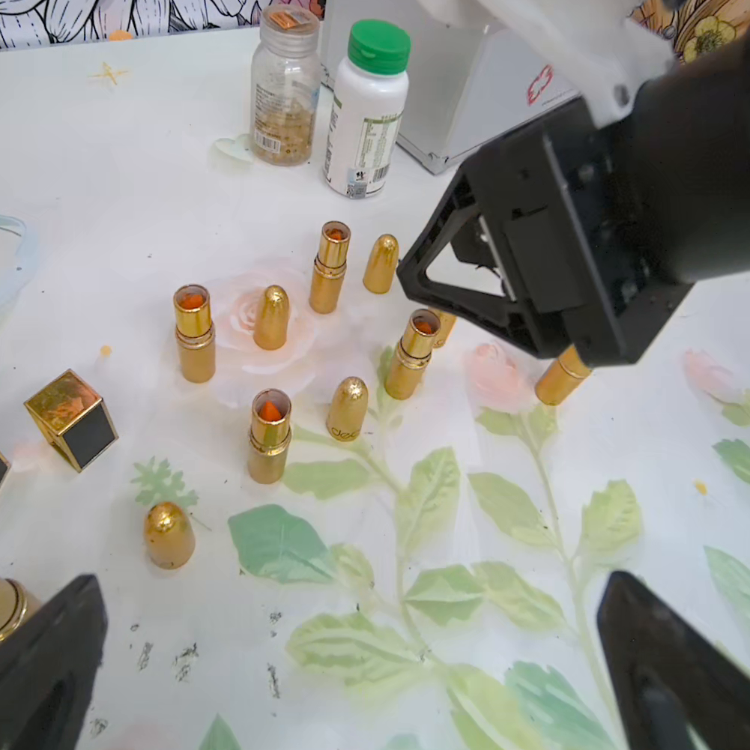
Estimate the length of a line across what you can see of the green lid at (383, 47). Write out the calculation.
Actual size ~ 3.9 cm
Edge pixels: (349, 40), (409, 54)
Apparent size = sqrt((409 - 349)**2 + (54 - 40)**2) = 62 px
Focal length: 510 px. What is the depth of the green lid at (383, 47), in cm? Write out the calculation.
Depth = focal length * actual size / apparent size = 510 * 3.9 / 62 = 32.1 cm
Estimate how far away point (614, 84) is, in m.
0.14
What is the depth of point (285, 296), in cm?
28.2
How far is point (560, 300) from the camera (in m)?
0.15
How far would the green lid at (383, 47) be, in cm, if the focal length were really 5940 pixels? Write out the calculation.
Depth = focal length * actual size / apparent size = 5940 * 3.9 / 62 = 373.6 cm
